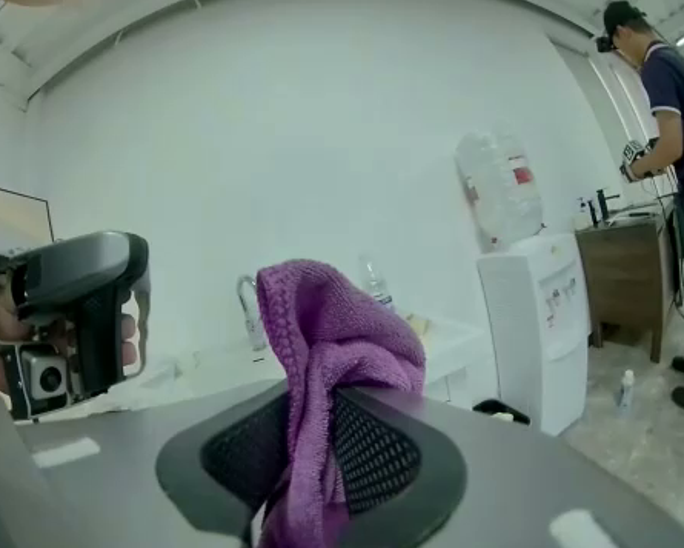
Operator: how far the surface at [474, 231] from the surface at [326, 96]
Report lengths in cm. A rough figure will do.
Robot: 86
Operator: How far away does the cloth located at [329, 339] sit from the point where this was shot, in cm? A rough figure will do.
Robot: 10
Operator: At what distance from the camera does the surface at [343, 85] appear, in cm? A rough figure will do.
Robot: 86
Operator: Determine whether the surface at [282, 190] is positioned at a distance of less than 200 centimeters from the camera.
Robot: Yes.
